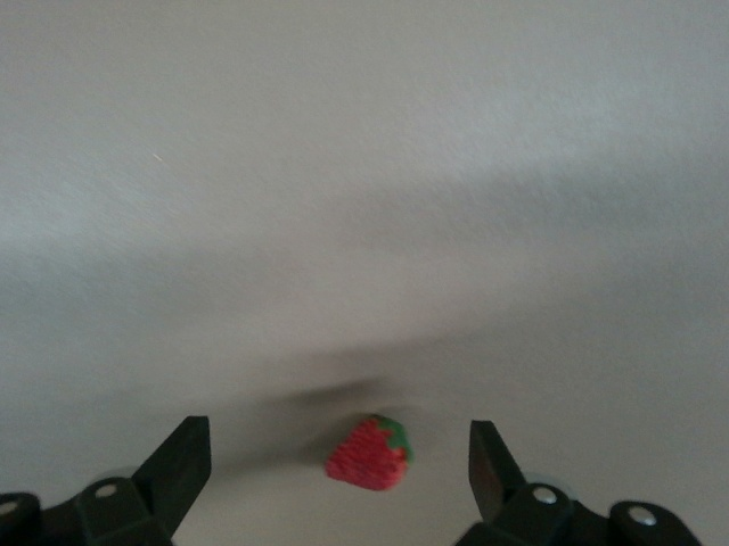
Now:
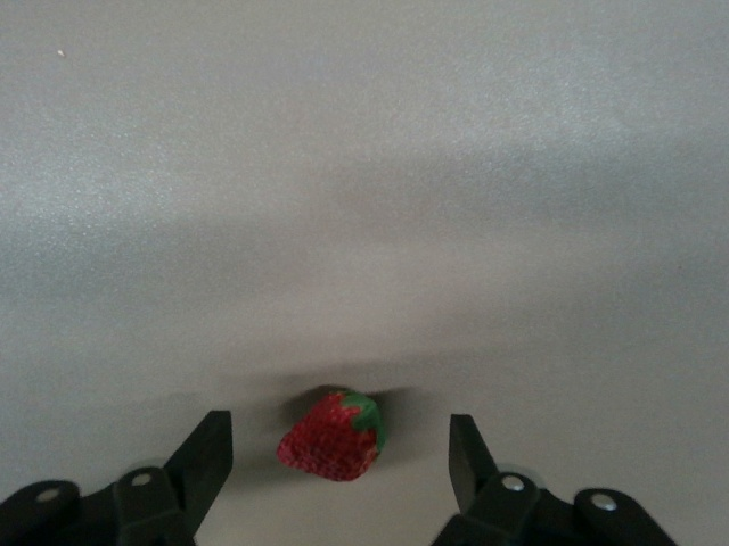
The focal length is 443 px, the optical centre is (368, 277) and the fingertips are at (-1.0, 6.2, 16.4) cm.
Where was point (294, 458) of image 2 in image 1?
[340, 472]
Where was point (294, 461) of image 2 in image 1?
[340, 474]
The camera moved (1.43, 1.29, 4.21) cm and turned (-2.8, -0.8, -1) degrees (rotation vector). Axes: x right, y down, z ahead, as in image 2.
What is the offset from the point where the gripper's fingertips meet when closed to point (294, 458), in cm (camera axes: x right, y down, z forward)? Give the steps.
In image 1: (340, 472)
Lens distortion: small
Without the rotation = (340, 472) rotated by (2.8, 0.8, 1) degrees = (344, 446)
Parallax in x = 344 - 294 = 50 px
Pixels from centre = 344 - 368 = -24 px
Depth = (focal length * move right - pixels from centre * move ahead) / parallax = (443 * 1.43 - (-24) * 4.21) / 50 = (633.49 - (-101.04)) / 50 = 734.53 / 50 = 14.7 cm
Right of the camera = (x - centre x) * depth / focal length = (294 - 368) * 14.7 / 443 = -2.5 cm
Down from the camera = (y - centre y) * depth / focal length = (458 - 277) * 14.7 / 443 = 6.0 cm
Offset = (right, down, depth) - fingertips = (-2.5, 6.0, 14.7) - (-1.0, 6.2, 16.4) = (-1.5, -0.2, -1.7) cm
If I closed now, would that point be between the fingertips? yes
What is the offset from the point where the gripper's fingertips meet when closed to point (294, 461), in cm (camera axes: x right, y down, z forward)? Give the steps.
In image 1: (340, 474)
Lens distortion: small
Without the rotation = (340, 474) rotated by (2.8, 0.8, 1) degrees = (344, 448)
Parallax in x = 344 - 294 = 50 px
Pixels from centre = 344 - 368 = -24 px
Depth = (focal length * move right - pixels from centre * move ahead) / parallax = (443 * 1.43 - (-24) * 4.21) / 50 = (633.49 - (-101.04)) / 50 = 734.53 / 50 = 14.7 cm
Right of the camera = (x - centre x) * depth / focal length = (294 - 368) * 14.7 / 443 = -2.5 cm
Down from the camera = (y - centre y) * depth / focal length = (461 - 277) * 14.7 / 443 = 6.1 cm
Offset = (right, down, depth) - fingertips = (-2.5, 6.1, 14.7) - (-1.0, 6.2, 16.4) = (-1.5, -0.1, -1.7) cm
If I closed now, would that point be between the fingertips? yes
